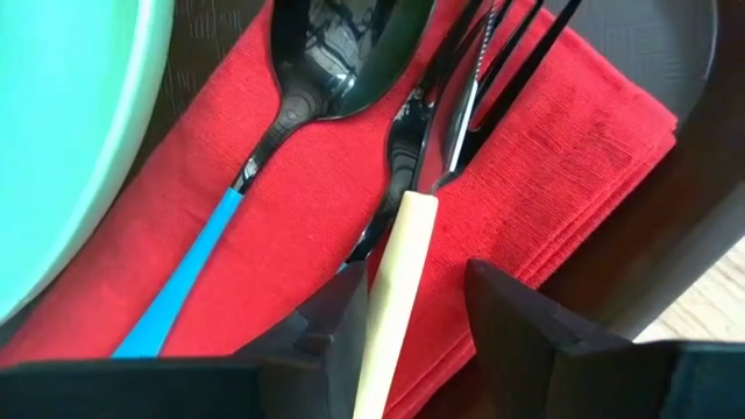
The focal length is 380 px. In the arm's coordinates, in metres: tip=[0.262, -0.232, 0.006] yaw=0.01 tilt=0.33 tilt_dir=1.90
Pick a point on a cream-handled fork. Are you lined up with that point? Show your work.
Cream-handled fork: at (390, 279)
Going straight down, the gripper lands at: (415, 276)
Gap right in the image ≈ -0.006 m
Gap up in the image ≈ 0.001 m
Image right, in the arm's axes = (cos(yaw), sin(yaw)) = (cos(0.01), sin(0.01)) = (1.000, 0.010)
Image up, in the arm's axes = (-sin(yaw), cos(yaw)) = (-0.010, 1.000)
Move = gap right · image right + gap up · image up = -0.006 · (1.000, 0.010) + 0.001 · (-0.010, 1.000) = (-0.006, 0.001) m
New position = tip + move = (0.262, -0.232) + (-0.006, 0.001) = (0.256, -0.231) m
Length of the move = √((-0.006)² + 0.001²) = 0.006 m
Lined up (within 0.02 m)? 0.006 < 0.02, so yes
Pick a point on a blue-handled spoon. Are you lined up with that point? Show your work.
Blue-handled spoon: at (186, 279)
Going straight down, the gripper lands at: (415, 276)
Gap right in the image ≈ -0.071 m
Gap up in the image ≈ -0.003 m
Image right, in the arm's axes = (cos(yaw), sin(yaw)) = (cos(0.01), sin(0.01)) = (1.000, 0.010)
Image up, in the arm's axes = (-sin(yaw), cos(yaw)) = (-0.010, 1.000)
Move = gap right · image right + gap up · image up = -0.071 · (1.000, 0.010) + (-0.003) · (-0.010, 1.000) = (-0.071, -0.004) m
New position = tip + move = (0.262, -0.232) + (-0.071, -0.004) = (0.191, -0.236) m
Length of the move = √((-0.071)² + (-0.004)²) = 0.071 m
Lined up (within 0.02 m)? 0.071 ≥ 0.02, so no
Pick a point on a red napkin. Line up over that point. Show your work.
Red napkin: at (291, 199)
Going straight down, the gripper lands at: (415, 276)
Gap right in the image ≈ -0.037 m
Gap up in the image ≈ 0.021 m
Image right, in the arm's axes = (cos(yaw), sin(yaw)) = (cos(0.01), sin(0.01)) = (1.000, 0.010)
Image up, in the arm's axes = (-sin(yaw), cos(yaw)) = (-0.010, 1.000)
Move = gap right · image right + gap up · image up = -0.037 · (1.000, 0.010) + 0.021 · (-0.010, 1.000) = (-0.037, 0.021) m
New position = tip + move = (0.262, -0.232) + (-0.037, 0.021) = (0.225, -0.211) m
Length of the move = √((-0.037)² + 0.021²) = 0.043 m
Lined up already (within 0.02 m)? 0.043 ≥ 0.02, so no
